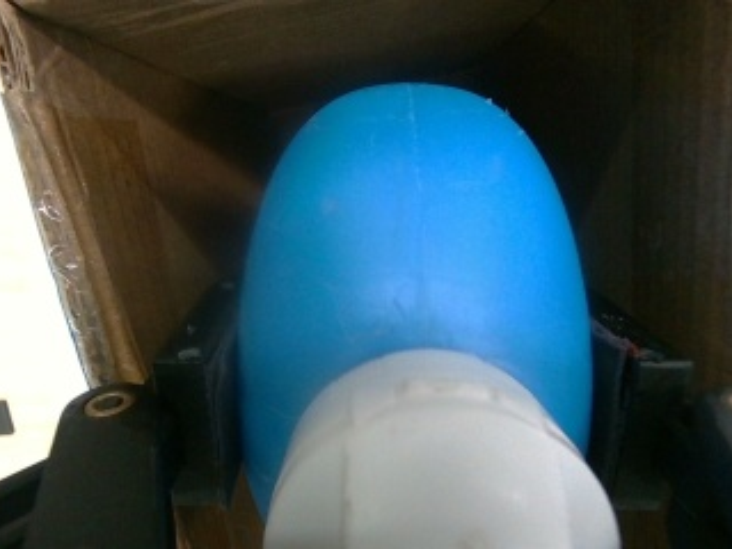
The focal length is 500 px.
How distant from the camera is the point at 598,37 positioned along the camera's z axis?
0.100m

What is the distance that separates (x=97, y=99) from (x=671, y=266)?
0.100 m

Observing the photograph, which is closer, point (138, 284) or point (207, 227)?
point (138, 284)

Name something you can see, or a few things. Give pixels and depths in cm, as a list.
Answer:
- cardboard box (92,229): 7.4 cm
- white cap (442,456): 4.8 cm
- blue bottle (412,250): 6.6 cm

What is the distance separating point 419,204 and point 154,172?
5.9 cm

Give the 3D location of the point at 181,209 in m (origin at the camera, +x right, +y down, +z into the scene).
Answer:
(-0.041, -0.014, 0.109)

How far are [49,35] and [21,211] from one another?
22.8cm

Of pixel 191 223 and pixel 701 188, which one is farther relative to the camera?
pixel 191 223

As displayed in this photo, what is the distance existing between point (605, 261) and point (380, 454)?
0.069 m

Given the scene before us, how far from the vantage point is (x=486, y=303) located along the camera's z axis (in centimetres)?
6.6

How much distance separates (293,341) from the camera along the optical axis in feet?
0.223

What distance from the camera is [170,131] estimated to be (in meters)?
0.107

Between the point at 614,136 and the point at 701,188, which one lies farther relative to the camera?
the point at 614,136

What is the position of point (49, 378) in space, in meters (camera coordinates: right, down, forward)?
(-0.179, 0.059, 0.272)

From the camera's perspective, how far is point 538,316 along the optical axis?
0.069 meters

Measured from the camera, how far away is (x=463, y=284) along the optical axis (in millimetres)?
66

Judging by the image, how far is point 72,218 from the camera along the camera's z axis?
7.0cm

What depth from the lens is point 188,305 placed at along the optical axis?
9.1cm
